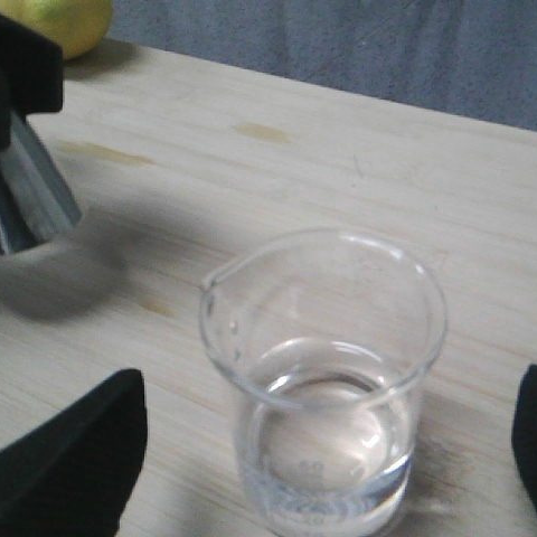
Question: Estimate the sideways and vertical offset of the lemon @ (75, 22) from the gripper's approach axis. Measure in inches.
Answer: Left 5.9 inches, up 3.3 inches.

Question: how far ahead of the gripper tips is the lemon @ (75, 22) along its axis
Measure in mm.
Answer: Approximately 250 millimetres.

